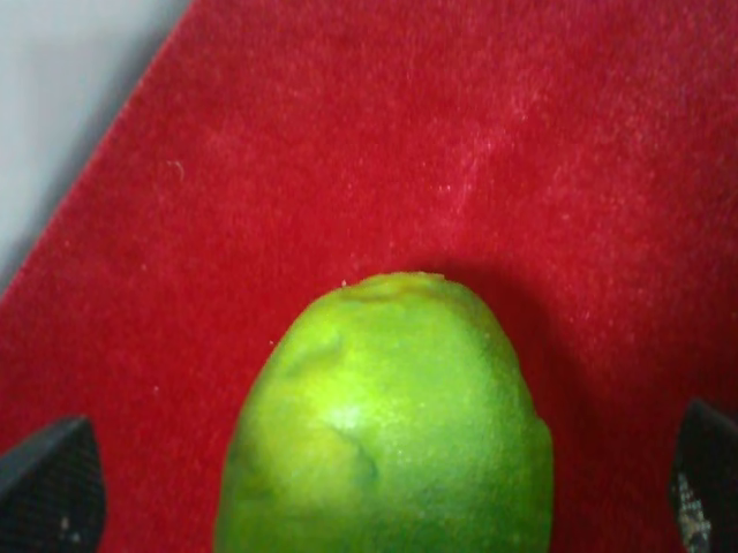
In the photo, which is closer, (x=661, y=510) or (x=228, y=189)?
(x=661, y=510)

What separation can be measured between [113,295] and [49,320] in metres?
0.020

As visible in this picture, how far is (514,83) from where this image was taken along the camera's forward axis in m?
0.193

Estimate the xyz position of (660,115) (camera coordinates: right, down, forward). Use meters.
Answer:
(0.075, -0.041, 0.182)

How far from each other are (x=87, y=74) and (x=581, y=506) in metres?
0.187

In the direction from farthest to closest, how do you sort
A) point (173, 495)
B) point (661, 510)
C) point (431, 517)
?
1. point (173, 495)
2. point (661, 510)
3. point (431, 517)

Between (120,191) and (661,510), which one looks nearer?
(661,510)

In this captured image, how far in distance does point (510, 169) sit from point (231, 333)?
0.086 meters

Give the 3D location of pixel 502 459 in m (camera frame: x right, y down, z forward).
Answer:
(0.023, 0.032, 0.121)

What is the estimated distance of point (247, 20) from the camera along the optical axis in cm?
21.8

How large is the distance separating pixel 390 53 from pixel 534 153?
0.053 meters

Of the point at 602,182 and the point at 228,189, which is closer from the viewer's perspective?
the point at 602,182

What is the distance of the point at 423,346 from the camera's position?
0.420 ft

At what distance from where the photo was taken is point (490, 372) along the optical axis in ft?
0.423

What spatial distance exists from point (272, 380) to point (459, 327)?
0.120ft

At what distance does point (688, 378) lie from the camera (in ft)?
0.532

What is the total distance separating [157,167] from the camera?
0.209m

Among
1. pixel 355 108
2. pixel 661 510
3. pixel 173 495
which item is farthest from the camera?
pixel 355 108

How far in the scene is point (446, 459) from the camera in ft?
0.383

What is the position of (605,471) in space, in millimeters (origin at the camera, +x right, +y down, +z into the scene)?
(54, 45, 160)

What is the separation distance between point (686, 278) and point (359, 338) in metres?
0.088

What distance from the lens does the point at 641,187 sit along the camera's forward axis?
178 mm

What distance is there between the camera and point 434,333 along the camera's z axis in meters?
0.130
